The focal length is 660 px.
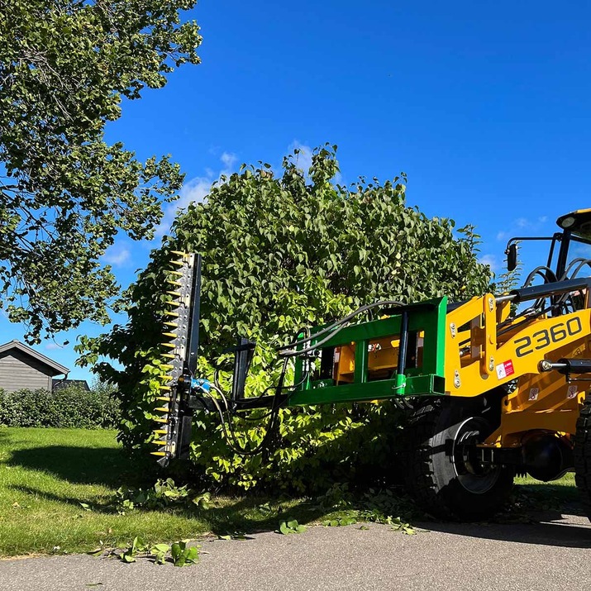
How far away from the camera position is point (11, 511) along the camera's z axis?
21.6 ft

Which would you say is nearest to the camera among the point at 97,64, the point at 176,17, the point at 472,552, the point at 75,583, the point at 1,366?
the point at 75,583

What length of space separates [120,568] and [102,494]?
366cm

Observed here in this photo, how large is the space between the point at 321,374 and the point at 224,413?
113 cm

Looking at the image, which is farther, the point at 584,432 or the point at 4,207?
the point at 4,207

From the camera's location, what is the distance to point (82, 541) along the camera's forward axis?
5.18 m

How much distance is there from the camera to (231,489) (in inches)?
306

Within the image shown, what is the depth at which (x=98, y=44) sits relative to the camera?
43.3 ft

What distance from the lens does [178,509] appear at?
6.77 m

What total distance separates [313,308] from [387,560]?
3506 mm

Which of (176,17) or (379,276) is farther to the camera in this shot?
(176,17)

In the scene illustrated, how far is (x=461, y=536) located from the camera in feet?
18.5

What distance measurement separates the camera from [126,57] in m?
13.4

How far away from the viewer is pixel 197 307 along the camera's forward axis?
5.61 meters

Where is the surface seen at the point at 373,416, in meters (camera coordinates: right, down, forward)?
(0.90, 1.40, 7.64)

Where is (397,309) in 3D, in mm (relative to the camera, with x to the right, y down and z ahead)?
(795, 110, 5156)

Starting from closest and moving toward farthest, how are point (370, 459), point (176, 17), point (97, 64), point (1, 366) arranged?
1. point (370, 459)
2. point (97, 64)
3. point (176, 17)
4. point (1, 366)

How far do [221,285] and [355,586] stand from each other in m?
4.21

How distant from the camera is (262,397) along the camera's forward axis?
589 cm

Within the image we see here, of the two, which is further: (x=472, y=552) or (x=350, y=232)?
(x=350, y=232)

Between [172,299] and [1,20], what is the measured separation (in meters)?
6.56

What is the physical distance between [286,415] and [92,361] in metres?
2.95

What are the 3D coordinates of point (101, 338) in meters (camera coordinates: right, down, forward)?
(-2.57, 0.57, 8.73)
